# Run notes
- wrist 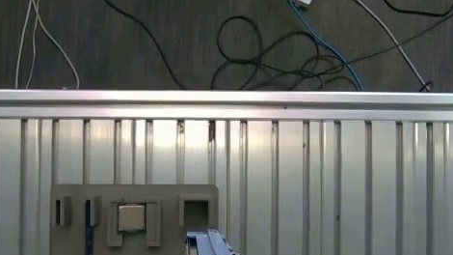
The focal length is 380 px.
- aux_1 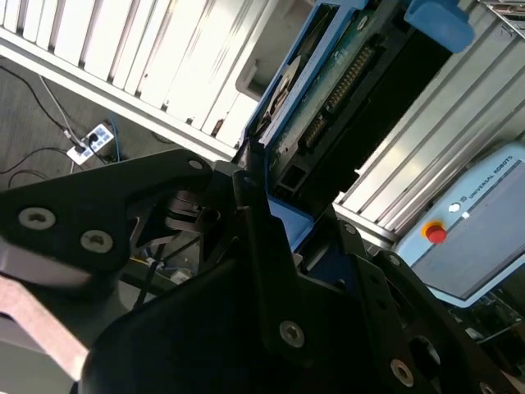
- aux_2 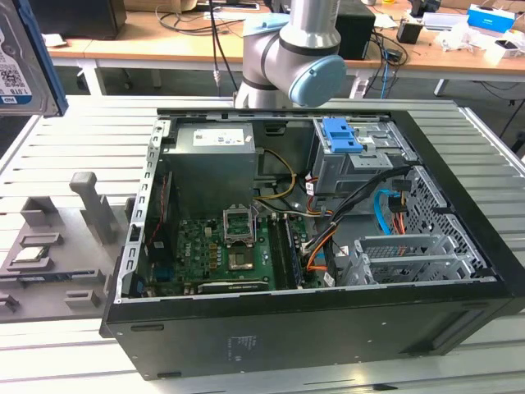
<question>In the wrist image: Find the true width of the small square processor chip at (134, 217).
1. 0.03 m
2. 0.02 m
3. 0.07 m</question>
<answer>1. 0.03 m</answer>
